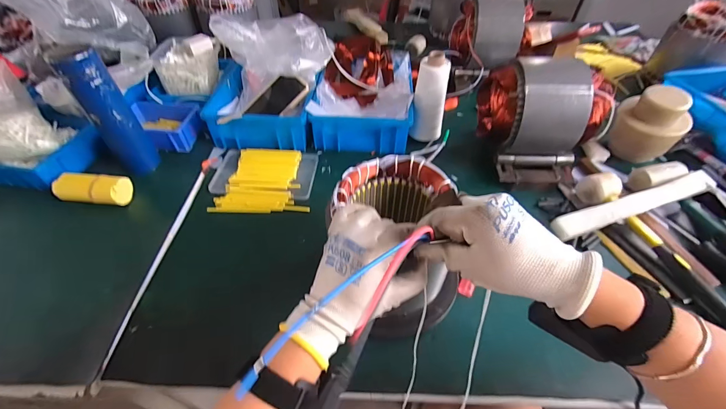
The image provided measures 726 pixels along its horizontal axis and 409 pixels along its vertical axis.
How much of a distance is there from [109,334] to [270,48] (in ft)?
2.067

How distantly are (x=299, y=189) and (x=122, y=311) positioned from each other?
31.6 cm

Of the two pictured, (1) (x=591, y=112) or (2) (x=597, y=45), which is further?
(2) (x=597, y=45)

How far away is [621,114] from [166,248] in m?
0.869

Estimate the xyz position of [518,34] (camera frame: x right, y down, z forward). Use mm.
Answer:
(367, -400, 790)

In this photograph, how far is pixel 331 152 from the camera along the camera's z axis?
68.8 cm

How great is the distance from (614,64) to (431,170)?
3.235 feet

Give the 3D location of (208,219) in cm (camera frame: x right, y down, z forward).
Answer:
(-28.7, 2.8, 62.3)

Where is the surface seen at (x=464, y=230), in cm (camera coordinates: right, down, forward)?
(7.8, 2.0, 25.7)

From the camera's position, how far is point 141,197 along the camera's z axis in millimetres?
605

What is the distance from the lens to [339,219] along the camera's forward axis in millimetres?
329

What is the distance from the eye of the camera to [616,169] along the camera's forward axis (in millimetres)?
659

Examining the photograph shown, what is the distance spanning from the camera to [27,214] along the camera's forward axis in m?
0.589

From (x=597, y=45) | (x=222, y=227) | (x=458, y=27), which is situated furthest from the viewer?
(x=597, y=45)

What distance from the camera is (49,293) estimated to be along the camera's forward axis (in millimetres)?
471

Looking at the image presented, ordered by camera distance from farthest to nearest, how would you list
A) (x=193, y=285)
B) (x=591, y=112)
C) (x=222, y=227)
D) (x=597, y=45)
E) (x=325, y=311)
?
(x=597, y=45) > (x=222, y=227) > (x=193, y=285) > (x=591, y=112) > (x=325, y=311)

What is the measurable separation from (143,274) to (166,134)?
0.293 meters

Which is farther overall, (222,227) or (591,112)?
(222,227)

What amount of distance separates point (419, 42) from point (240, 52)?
0.556 meters

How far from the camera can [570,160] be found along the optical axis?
0.607 meters

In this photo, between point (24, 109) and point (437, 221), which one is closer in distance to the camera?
point (437, 221)

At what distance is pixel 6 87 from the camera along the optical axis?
59.5 cm

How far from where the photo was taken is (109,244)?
1.689ft
